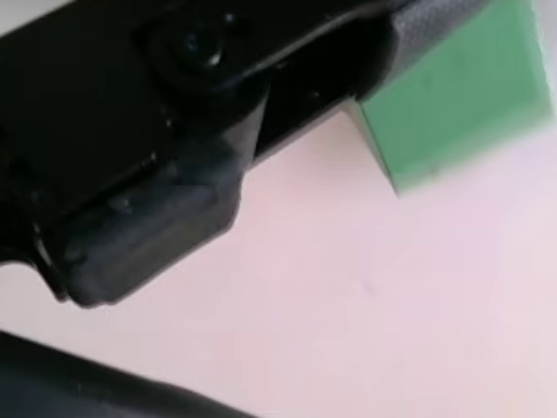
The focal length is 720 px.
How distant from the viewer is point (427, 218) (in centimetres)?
38.1

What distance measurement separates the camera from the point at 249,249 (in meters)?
0.368

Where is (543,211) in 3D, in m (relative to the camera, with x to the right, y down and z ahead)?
(0.147, 0.002, 0.395)

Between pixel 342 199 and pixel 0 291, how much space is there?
0.571 ft

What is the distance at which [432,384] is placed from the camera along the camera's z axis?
0.447m

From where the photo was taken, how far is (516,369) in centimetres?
45.6

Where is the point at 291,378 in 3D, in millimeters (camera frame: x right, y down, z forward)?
(8, 101, 418)

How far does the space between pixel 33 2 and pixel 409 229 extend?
0.212 metres

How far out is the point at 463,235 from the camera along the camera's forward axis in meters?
0.391

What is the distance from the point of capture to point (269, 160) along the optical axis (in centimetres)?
34.4

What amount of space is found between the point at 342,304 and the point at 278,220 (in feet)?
0.226

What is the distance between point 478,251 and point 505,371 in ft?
0.344

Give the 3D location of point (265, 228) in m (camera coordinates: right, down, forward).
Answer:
(-0.006, 0.010, 0.363)

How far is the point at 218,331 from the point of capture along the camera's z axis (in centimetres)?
38.9

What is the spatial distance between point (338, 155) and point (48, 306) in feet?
0.531

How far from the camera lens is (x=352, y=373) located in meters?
0.426

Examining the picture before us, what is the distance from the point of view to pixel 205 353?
39.4 cm

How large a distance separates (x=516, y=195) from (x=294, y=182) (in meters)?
0.125
